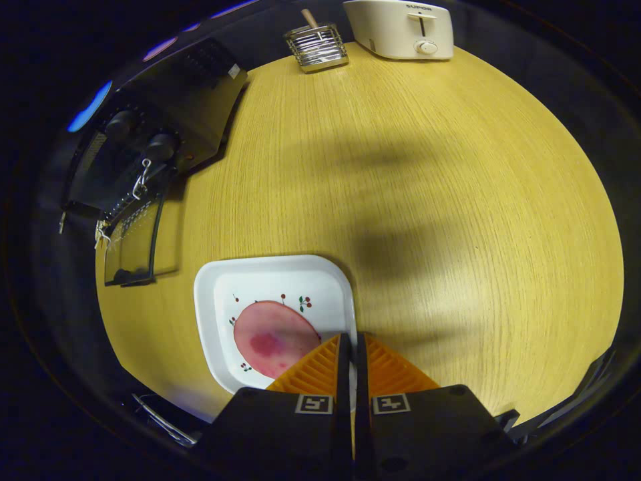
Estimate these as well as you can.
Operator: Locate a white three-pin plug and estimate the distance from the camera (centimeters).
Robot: I can't tell, because I don't see any white three-pin plug.
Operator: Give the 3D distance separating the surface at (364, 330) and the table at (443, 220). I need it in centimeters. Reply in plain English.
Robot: The real-world distance between the surface at (364, 330) and the table at (443, 220) is approximately 11.1cm.
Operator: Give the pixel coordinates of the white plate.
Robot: (215, 286)
